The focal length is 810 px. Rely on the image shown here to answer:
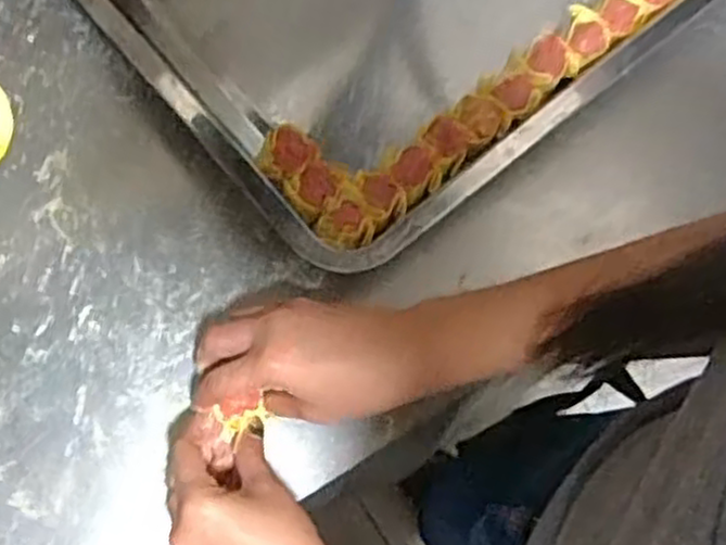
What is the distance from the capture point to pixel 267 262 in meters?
0.531

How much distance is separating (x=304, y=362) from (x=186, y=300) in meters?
0.131

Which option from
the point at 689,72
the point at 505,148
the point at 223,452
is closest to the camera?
the point at 223,452

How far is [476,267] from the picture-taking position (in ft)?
1.841

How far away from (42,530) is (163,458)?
0.085 metres

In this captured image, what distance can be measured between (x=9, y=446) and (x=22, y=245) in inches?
5.24

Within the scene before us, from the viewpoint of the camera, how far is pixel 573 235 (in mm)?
574

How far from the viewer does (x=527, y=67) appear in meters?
0.560

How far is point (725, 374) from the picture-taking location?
0.796 feet

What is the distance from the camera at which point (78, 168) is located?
0.537 m

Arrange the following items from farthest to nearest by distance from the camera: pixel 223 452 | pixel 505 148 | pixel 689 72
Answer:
pixel 689 72 > pixel 505 148 > pixel 223 452

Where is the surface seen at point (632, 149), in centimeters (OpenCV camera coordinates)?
(17.8, -8.0, 59.7)

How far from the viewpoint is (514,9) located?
0.657 meters

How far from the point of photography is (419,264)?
0.559 meters

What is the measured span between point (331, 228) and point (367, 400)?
0.126 meters

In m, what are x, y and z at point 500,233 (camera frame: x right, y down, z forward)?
(0.089, -0.024, 0.570)

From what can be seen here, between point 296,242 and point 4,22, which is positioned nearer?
point 296,242

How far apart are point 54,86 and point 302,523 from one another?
1.135 feet

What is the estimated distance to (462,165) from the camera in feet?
1.782

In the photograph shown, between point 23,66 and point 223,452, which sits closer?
point 223,452

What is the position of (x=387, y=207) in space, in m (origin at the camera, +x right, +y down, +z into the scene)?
(0.013, -0.038, 0.517)

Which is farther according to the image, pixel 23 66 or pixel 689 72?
pixel 689 72

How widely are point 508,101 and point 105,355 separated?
0.308 m
